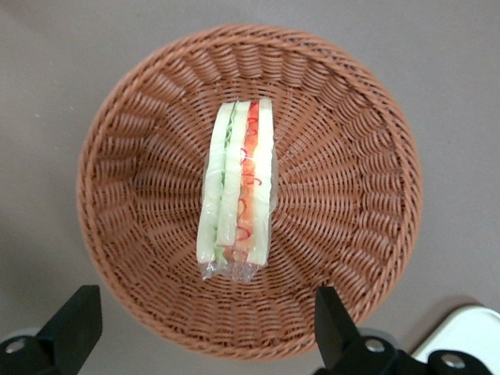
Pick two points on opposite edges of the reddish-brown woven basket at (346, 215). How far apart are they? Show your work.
Physical size ≈ 28.7 cm
Edge pixels: (102, 274), (397, 107)
Apparent size = sqrt((397 - 102)^2 + (274 - 107)^2) = 339 px
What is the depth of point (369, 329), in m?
0.379
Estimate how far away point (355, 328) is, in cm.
11.6
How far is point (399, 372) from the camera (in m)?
0.098
